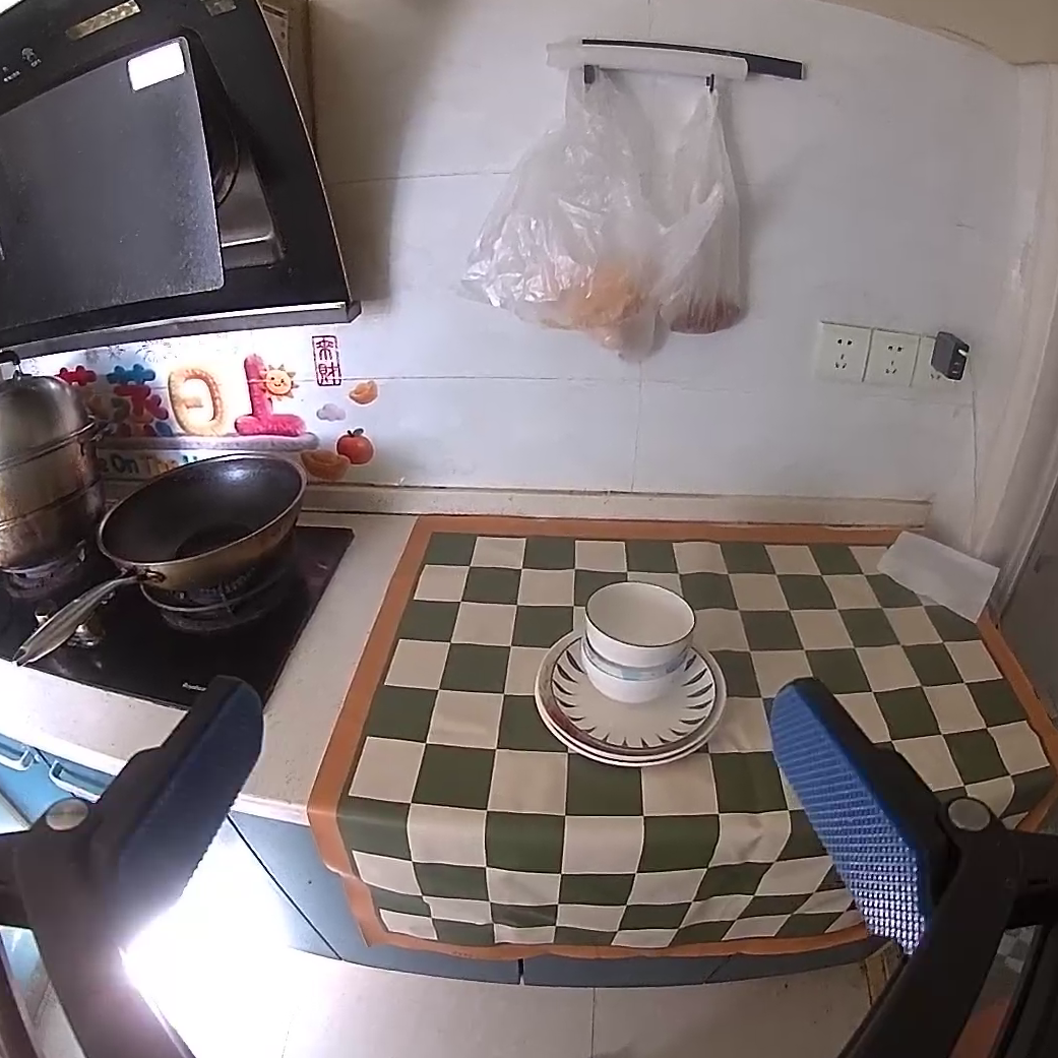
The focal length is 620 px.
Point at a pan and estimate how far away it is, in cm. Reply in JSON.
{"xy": [206, 521], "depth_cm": 86.5}
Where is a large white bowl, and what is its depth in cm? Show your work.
Position in the image: (636, 627)
Opposite edges: (586, 621), (691, 632)
Size in the image = √((691 - 586)² + (632 - 621)²) = 106 px
Physical size ≈ 10.8 cm
Distance from the camera = focal length · physical size / size in the image = 620 · 10.8 / 106 = 63.2 cm
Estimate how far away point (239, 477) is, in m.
0.89
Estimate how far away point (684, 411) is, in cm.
91.4
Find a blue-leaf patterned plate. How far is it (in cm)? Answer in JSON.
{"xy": [664, 729], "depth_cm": 60.8}
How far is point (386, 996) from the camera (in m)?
0.91
